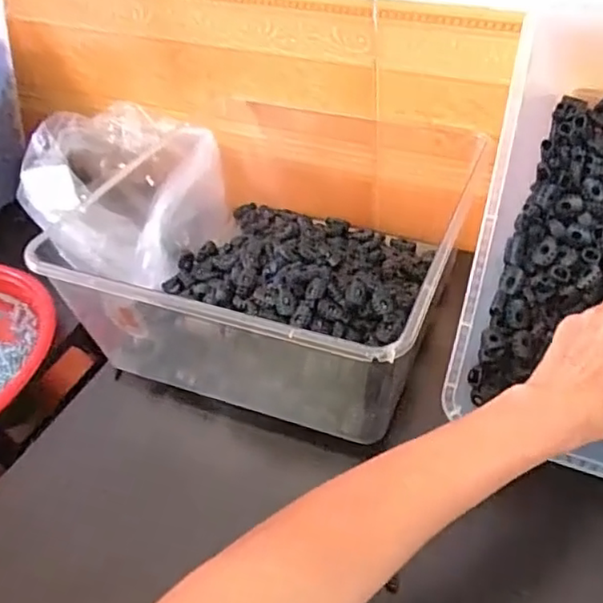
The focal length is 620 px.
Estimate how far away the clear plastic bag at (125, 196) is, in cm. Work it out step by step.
Edges: (17, 196), (226, 196)
Physical span ≈ 22.8 cm
Span in pixels = 226 - 17 = 209 px
Distance from the camera = focal length · physical span / span in pixels = 620 · 22.8 / 209 = 67.6 cm
